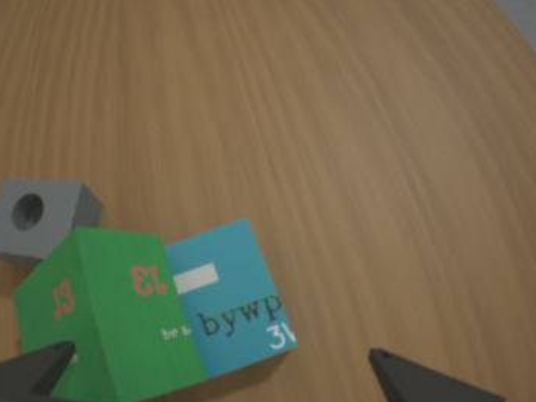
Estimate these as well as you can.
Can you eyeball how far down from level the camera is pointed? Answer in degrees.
66
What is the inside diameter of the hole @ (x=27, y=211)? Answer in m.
0.02
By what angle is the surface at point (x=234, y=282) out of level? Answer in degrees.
0
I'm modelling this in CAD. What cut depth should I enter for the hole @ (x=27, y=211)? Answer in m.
0.02
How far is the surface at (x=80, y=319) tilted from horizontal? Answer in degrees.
34
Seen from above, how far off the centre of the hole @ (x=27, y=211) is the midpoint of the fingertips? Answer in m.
0.14
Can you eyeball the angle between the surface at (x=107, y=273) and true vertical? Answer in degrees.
34
